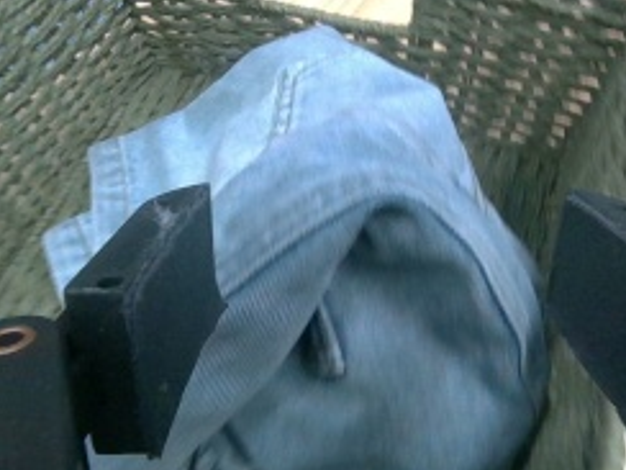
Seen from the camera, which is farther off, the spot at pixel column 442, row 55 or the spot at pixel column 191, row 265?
The spot at pixel column 442, row 55.

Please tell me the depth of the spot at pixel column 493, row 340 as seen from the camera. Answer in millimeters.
158 millimeters.

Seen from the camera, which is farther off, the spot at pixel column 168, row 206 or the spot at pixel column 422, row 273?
The spot at pixel column 422, row 273.

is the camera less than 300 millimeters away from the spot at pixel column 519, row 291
Yes.

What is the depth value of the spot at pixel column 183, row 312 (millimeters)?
89 millimeters.

